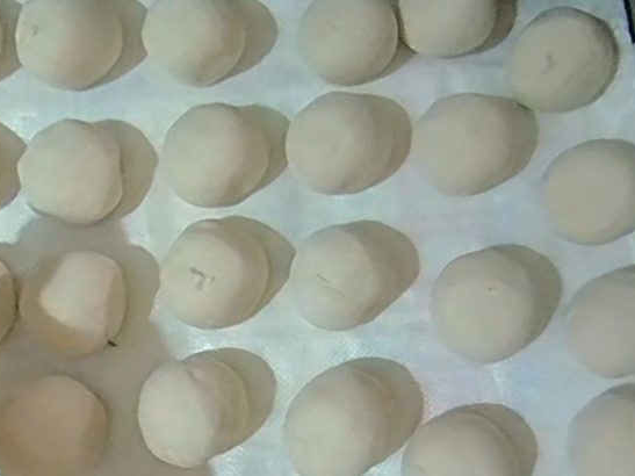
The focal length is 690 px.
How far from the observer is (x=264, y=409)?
1.193ft

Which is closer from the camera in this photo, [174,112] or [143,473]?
[143,473]

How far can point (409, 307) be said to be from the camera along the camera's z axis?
375 millimetres

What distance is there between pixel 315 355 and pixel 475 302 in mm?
94

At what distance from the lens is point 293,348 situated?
0.378 m

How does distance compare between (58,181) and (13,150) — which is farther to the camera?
(13,150)

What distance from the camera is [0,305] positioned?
364mm

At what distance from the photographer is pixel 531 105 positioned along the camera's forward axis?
38.3cm

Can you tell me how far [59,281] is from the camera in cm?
35.4

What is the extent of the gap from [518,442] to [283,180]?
19.0 cm

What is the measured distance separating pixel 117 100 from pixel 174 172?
7.5 centimetres

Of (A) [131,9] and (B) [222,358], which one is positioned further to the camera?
(A) [131,9]

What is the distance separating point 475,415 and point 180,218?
193 millimetres

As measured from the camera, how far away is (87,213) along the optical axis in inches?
14.50

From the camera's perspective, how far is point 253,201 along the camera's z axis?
0.396 m

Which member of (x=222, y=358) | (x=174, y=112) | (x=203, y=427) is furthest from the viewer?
(x=174, y=112)

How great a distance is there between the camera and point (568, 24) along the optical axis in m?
0.361

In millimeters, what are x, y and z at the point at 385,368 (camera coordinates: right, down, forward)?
(36, 69, 363)

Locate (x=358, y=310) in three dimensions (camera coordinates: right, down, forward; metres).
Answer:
(0.021, 0.037, 0.347)

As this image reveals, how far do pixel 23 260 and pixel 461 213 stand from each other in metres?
0.249

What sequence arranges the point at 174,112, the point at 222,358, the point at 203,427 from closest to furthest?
the point at 203,427
the point at 222,358
the point at 174,112

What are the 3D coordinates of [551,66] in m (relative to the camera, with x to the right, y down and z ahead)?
(0.123, -0.090, 0.358)

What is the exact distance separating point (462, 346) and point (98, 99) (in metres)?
0.253
